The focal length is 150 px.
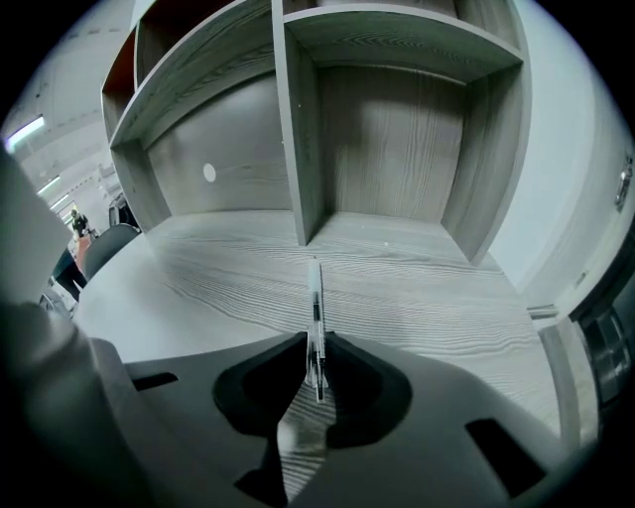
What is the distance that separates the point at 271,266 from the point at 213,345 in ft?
0.347

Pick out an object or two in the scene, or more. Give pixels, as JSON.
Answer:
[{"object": "thin clear pen", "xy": [314, 298]}]

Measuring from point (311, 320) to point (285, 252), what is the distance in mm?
106

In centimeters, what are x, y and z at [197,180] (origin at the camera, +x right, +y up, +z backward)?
(-33.9, 21.7, -32.8)

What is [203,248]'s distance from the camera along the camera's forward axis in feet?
0.737

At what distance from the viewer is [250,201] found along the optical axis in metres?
0.338

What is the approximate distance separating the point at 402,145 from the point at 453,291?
233 mm

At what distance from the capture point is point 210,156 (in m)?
0.279

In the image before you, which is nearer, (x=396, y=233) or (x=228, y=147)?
(x=396, y=233)

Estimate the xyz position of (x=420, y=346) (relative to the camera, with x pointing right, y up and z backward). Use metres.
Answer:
(0.080, -0.071, -0.093)

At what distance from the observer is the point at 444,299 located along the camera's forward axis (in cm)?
12.2

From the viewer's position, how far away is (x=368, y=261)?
6.89 inches

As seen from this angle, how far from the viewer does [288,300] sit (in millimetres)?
140

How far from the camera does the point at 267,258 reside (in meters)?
0.192

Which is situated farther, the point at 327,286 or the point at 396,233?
the point at 396,233

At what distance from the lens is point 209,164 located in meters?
0.293

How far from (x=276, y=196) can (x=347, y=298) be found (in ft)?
0.905
